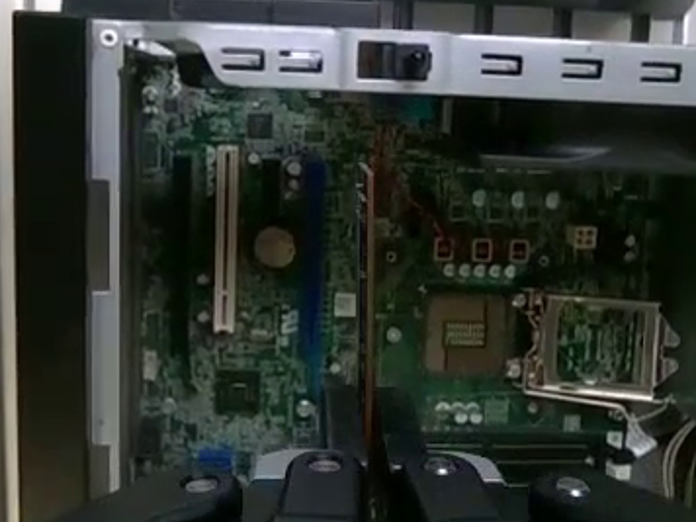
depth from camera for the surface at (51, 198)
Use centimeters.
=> About 20 cm.
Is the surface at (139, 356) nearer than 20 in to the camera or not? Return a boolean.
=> true
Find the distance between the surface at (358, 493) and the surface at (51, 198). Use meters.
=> It's about 0.13 m.
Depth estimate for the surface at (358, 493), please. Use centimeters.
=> I'd say 12 cm.
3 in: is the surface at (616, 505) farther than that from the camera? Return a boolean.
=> true
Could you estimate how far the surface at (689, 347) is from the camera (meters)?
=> 0.36 m from the camera.
